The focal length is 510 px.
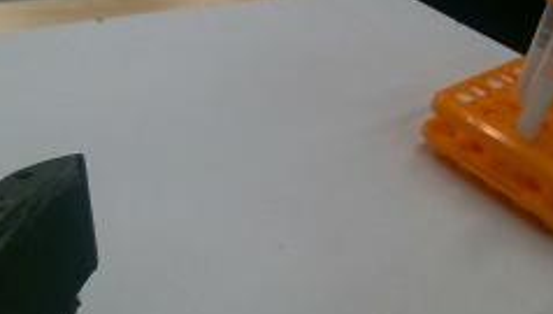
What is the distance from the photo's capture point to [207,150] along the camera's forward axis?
1.080ft

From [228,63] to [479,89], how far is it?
0.199 meters

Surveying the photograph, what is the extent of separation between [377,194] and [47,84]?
0.782 ft

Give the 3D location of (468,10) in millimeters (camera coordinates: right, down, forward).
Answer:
(465, -354, 1212)

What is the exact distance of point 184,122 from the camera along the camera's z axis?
349 millimetres

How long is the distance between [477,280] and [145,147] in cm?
21.3

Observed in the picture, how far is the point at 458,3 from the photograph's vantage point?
4.037ft

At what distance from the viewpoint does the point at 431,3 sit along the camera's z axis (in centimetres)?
131.5

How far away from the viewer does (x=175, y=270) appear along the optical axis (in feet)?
0.813

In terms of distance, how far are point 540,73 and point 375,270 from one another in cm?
15.4

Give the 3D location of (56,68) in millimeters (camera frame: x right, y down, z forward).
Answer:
(-161, -65, 373)

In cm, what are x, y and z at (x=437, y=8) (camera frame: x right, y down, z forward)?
(41.9, -38.5, 130.0)

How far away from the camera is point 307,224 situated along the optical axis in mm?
291

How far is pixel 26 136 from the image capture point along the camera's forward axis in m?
0.308

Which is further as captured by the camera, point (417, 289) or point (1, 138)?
point (1, 138)

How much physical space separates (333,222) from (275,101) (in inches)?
5.09

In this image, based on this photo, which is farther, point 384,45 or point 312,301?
point 384,45

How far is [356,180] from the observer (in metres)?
0.332

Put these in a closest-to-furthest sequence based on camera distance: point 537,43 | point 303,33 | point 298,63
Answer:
point 537,43
point 298,63
point 303,33

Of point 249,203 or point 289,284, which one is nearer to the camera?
point 289,284

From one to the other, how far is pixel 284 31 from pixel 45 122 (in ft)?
0.838

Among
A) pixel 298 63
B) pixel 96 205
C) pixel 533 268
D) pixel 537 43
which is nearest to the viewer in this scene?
pixel 96 205

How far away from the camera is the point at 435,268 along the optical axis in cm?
28.1
